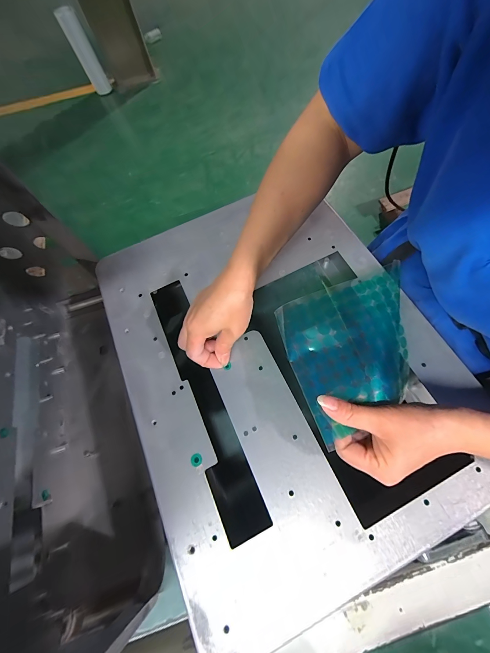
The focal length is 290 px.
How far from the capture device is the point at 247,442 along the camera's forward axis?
0.31 meters

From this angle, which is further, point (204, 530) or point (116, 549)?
point (116, 549)

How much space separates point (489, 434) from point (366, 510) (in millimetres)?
129

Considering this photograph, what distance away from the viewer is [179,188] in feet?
5.51

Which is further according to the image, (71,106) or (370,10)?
(71,106)

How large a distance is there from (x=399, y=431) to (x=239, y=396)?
161 millimetres

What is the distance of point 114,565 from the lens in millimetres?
406

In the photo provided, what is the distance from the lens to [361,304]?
0.28 meters

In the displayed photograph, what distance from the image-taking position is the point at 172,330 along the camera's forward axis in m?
0.53

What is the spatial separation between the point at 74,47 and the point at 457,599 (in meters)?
2.83

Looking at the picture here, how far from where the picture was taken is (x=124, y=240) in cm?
162.5

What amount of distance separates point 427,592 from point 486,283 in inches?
14.38

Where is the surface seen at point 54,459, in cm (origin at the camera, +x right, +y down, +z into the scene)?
(-26.6, 18.5, 44.2)

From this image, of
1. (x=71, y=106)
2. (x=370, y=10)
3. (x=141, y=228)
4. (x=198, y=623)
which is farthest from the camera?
(x=71, y=106)

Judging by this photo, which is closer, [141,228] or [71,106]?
[141,228]

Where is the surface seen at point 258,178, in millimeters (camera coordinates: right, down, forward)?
(91, -886, 1618)

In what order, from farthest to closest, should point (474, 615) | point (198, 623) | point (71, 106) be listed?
1. point (71, 106)
2. point (474, 615)
3. point (198, 623)

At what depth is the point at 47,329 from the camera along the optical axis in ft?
1.61

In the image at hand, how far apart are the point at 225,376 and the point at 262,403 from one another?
51 mm

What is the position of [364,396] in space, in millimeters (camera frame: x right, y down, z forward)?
(111, 62, 261)

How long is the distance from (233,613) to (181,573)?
0.176 feet

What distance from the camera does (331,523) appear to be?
272 mm

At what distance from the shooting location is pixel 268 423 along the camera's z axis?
310 millimetres
